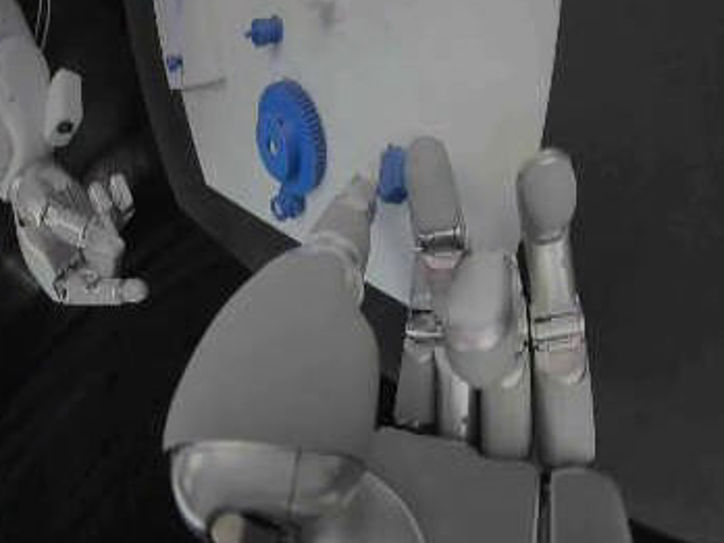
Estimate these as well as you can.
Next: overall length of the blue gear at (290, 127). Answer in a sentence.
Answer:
Taking its longest dimension, the blue gear at (290, 127) measures about 7.6 cm.
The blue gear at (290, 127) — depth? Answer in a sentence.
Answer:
The photo places the blue gear at (290, 127) at a depth of 14.8 cm.
